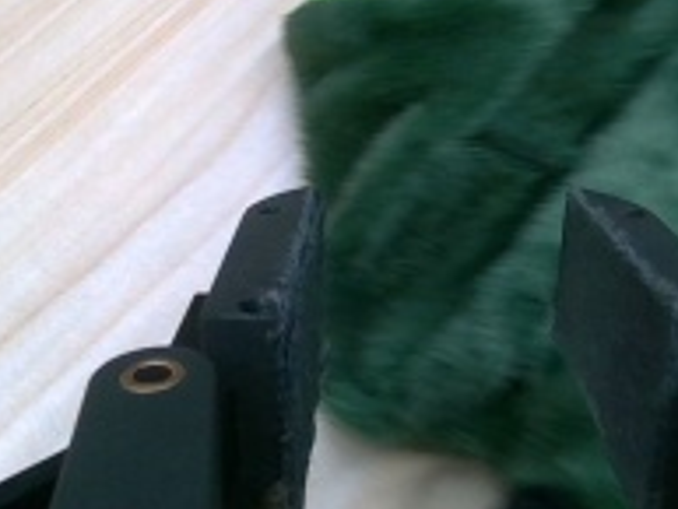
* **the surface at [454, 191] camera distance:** 0.154 m.
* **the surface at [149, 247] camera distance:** 0.178 m.
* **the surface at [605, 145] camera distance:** 0.151 m.
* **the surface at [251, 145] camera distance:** 0.189 m.
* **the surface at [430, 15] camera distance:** 0.152 m.
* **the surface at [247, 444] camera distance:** 0.079 m.
